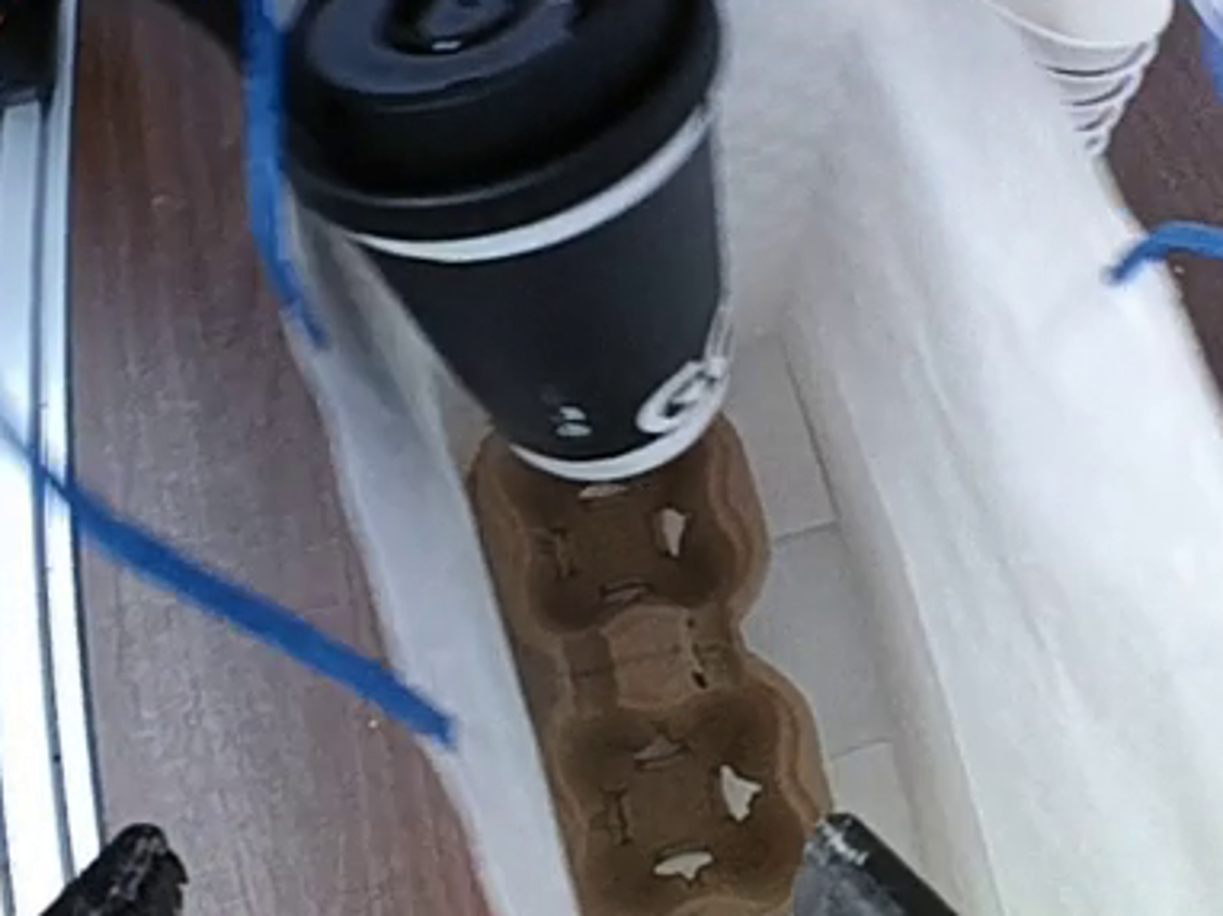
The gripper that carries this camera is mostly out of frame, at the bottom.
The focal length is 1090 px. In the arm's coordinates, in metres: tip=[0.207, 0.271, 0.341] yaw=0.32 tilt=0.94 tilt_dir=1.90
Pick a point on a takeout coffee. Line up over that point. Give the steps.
Takeout coffee: at (523, 168)
Going straight down, the gripper lands at: (504, 881)
Error right in the image ≈ 0.006 m
Error up in the image ≈ 0.107 m
Image right, in the arm's axes = (cos(yaw), sin(yaw)) = (cos(0.32), sin(0.32)) = (0.949, 0.315)
Image up, in the arm's axes = (-sin(yaw), cos(yaw)) = (-0.315, 0.949)
Move = error right * image right + error up * image up = 0.006 * (0.949, 0.315) + 0.107 * (-0.315, 0.949) = (-0.028, 0.103) m
Goal = tip + move = (0.207, 0.271) + (-0.028, 0.103) = (0.179, 0.374) m
Length of the move = sqrt((-0.028)^2 + 0.103^2) = 0.107 m
Lined up before moving (within 0.02 m)? 0.107 >= 0.02, so no
